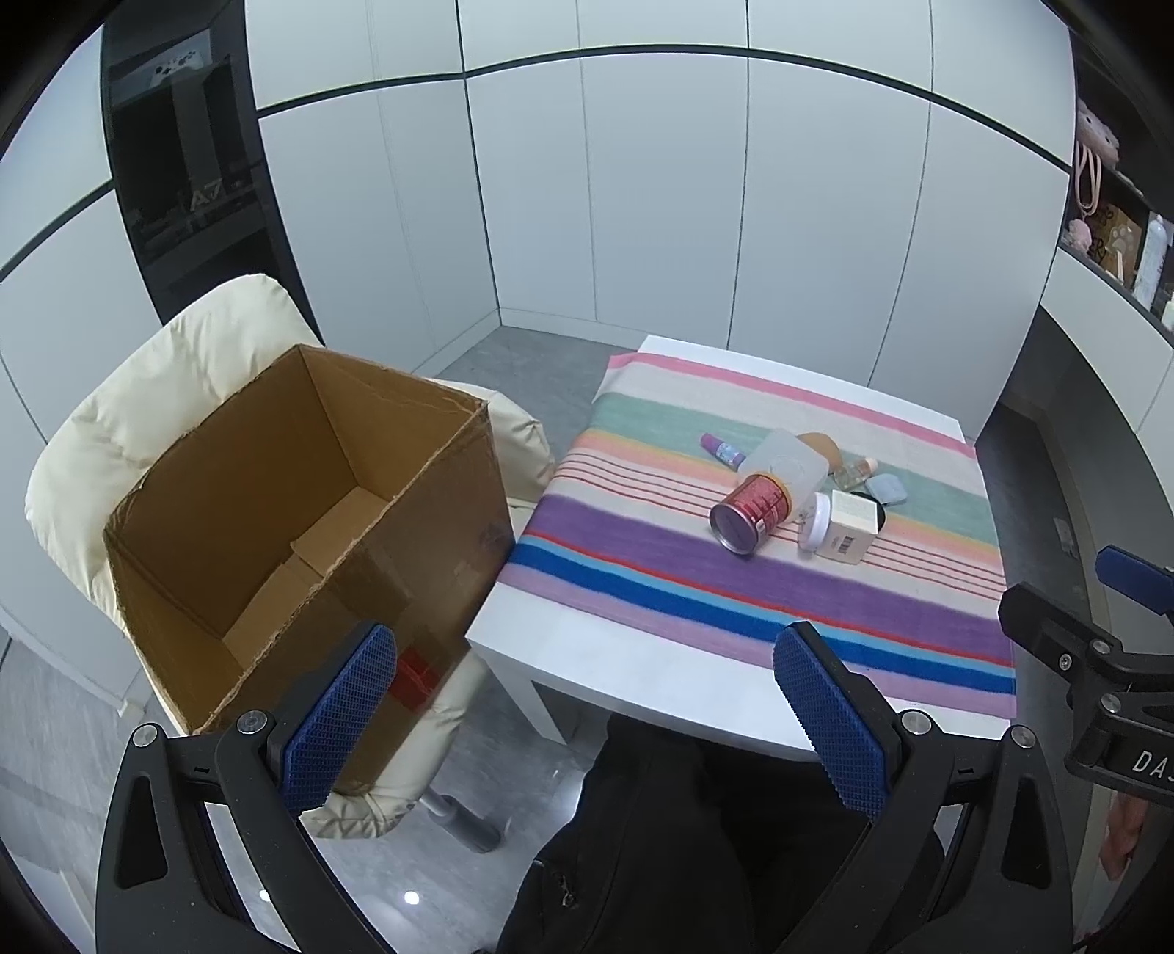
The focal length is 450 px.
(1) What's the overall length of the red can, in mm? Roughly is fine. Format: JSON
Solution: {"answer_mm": 79}
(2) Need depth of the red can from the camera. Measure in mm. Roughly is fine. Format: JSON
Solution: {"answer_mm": 382}
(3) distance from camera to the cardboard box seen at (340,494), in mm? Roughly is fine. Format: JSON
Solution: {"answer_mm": 522}
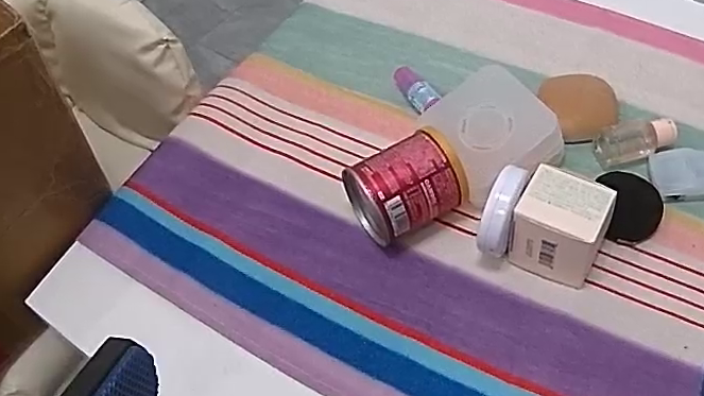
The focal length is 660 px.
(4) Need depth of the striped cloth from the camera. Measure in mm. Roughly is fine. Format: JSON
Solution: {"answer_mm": 349}
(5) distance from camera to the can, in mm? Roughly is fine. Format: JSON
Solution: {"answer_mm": 390}
